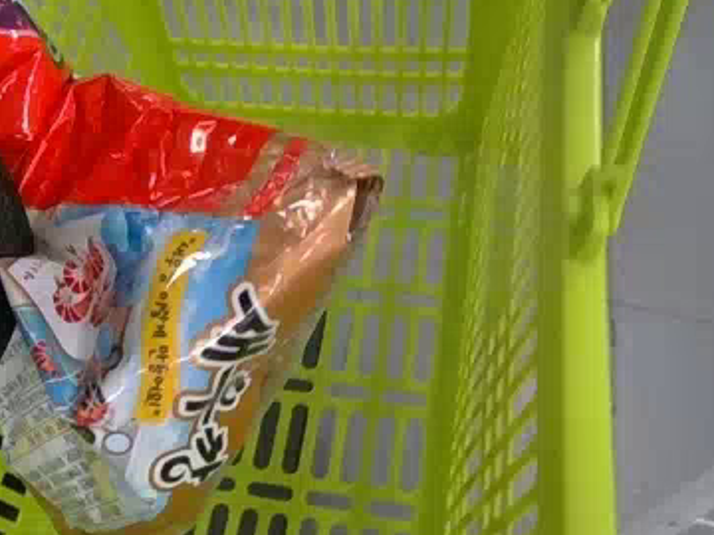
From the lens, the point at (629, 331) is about 1.37m away.
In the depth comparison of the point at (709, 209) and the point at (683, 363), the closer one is the point at (683, 363).
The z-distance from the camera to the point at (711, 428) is 1.28m.
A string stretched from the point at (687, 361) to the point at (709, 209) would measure 0.36m.
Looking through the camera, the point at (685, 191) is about 1.58m away.
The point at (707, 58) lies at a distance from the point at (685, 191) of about 0.43m.
